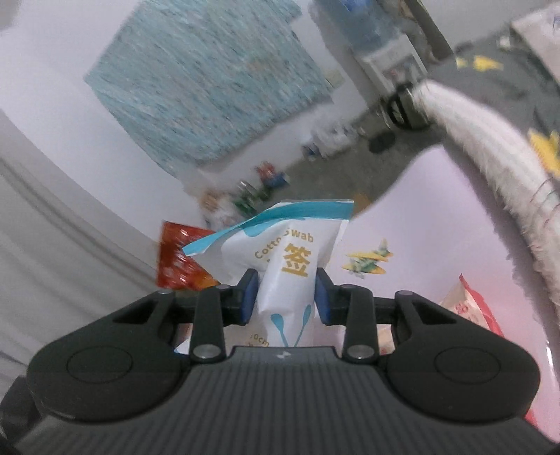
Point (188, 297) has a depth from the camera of 0.093 meters.
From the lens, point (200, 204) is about 1.737 meters away.
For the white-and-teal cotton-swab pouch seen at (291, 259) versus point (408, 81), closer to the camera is the white-and-teal cotton-swab pouch seen at (291, 259).
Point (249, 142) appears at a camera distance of 1.488 meters.
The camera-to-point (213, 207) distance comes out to 1.736 meters.
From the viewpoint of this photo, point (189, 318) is 0.089 meters away.
